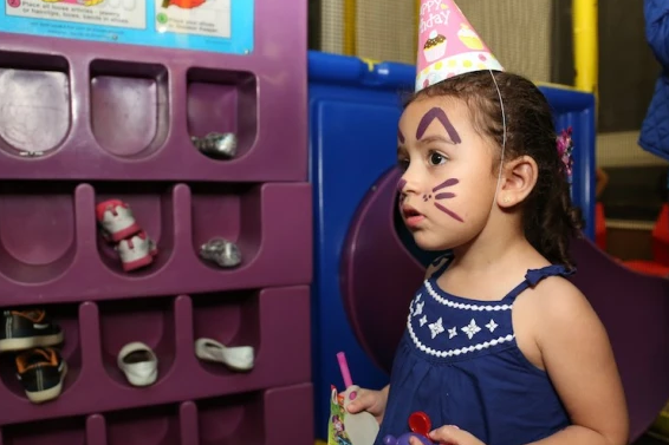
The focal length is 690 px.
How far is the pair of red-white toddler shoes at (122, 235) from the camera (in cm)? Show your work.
Edge pixels: (106, 199), (145, 266)
Real span parallel to the image plane ≈ 13.1 cm
Apparent span = √((145 − 106)² + (266 − 199)²) = 78 px
Distance = focal length × real span / apparent span = 690 × 13.1 / 78 = 115.9 cm
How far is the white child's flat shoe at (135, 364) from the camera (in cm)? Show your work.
Edge pixels: (137, 341), (137, 386)
Real span parallel to the image plane ≈ 7.7 cm
Apparent span = 386 − 341 = 45 px
Distance = focal length × real span / apparent span = 690 × 7.7 / 45 = 118.1 cm
